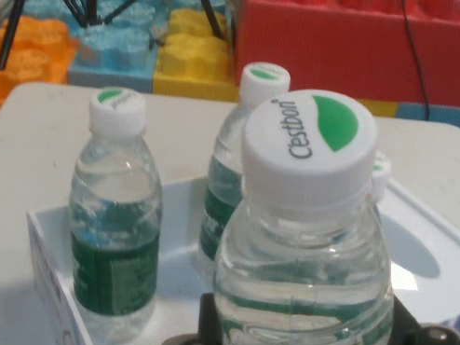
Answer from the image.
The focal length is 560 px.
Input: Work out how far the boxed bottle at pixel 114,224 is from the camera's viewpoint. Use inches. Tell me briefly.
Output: 13.6 inches from the camera.
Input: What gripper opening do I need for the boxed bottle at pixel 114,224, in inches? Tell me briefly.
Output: Close to 2.3 inches.
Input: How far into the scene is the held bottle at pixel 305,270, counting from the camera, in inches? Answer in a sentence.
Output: It's roughly 5.7 inches from the lens.
